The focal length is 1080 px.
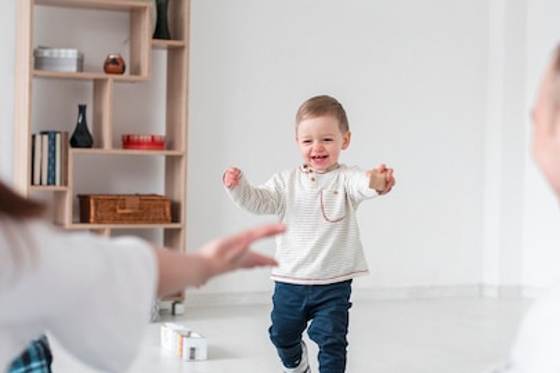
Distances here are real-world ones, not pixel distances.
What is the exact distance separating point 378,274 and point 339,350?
2.72 m

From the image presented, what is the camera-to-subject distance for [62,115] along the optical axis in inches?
212

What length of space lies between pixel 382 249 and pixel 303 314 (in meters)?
2.65

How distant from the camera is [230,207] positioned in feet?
18.8

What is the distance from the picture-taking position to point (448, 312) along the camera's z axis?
5.50 meters

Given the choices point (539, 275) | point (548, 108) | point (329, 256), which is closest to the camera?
point (548, 108)

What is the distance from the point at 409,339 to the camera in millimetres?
4638

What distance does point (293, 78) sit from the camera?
5.81m

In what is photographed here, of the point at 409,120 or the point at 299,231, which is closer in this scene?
the point at 299,231

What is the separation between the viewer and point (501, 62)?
616 centimetres

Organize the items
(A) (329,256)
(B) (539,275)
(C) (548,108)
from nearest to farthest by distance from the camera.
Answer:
(C) (548,108) → (A) (329,256) → (B) (539,275)

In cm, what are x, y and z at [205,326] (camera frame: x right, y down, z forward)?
(-34, 63, 493)

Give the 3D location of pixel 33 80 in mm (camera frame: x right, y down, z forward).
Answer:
(-1205, -518, 5359)

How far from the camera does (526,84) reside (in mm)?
6178

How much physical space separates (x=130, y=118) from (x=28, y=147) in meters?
0.61

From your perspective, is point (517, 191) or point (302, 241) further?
point (517, 191)

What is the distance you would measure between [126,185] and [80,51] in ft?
2.32

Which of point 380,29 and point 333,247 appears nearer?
point 333,247

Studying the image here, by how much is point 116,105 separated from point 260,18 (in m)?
0.90

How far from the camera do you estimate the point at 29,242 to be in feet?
3.18

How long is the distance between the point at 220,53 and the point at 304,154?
2.22 metres

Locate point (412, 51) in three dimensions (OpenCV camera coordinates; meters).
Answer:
(0.75, -0.76, 6.09)

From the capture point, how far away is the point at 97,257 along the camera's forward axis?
1021 millimetres
